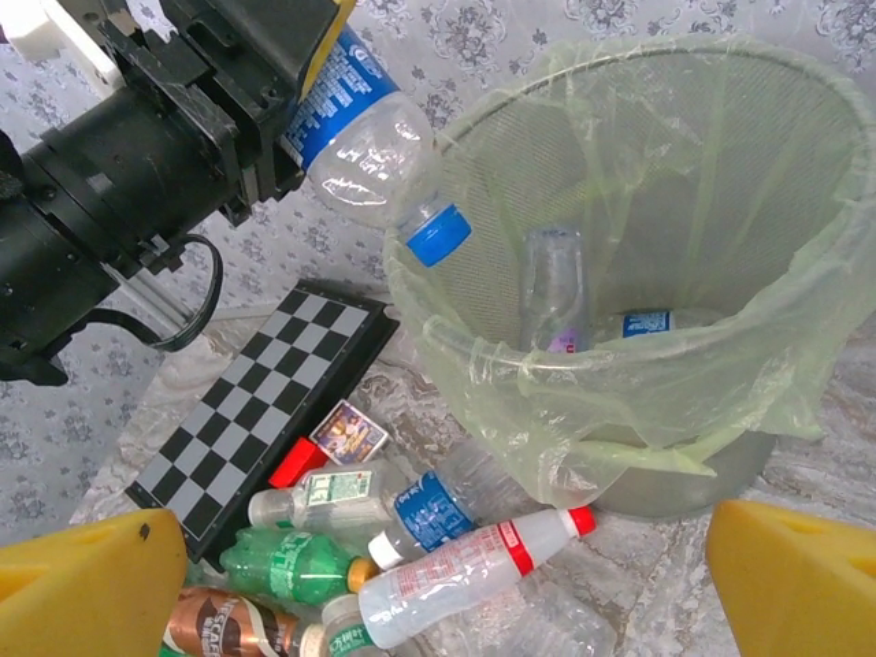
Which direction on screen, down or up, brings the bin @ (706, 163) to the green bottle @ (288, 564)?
down

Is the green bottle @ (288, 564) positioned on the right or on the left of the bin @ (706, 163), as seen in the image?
left

